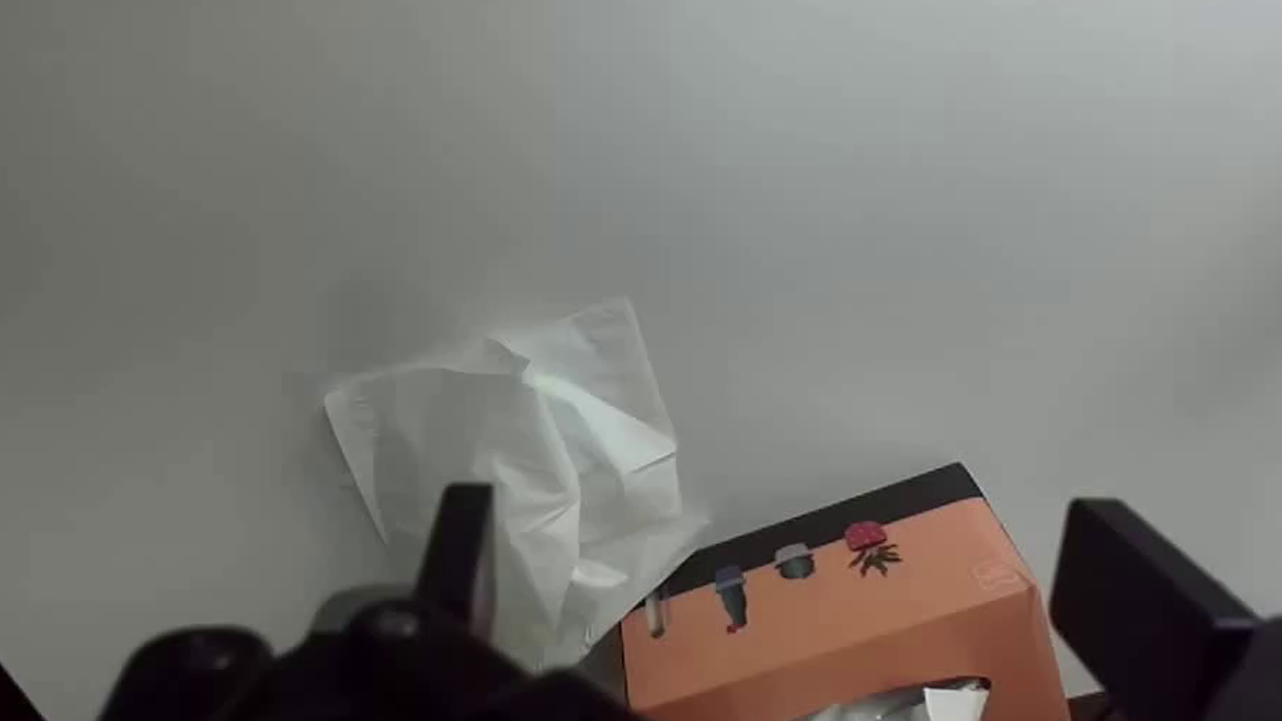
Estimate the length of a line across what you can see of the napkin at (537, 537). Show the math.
Real size ~ 21.8 cm
Edges: (471, 340), (579, 660)
Size in pixels = sqrt((579 - 471)**2 + (660 - 340)**2) = 338 px
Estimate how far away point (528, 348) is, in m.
0.610
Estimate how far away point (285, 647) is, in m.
0.719
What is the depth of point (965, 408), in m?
0.649
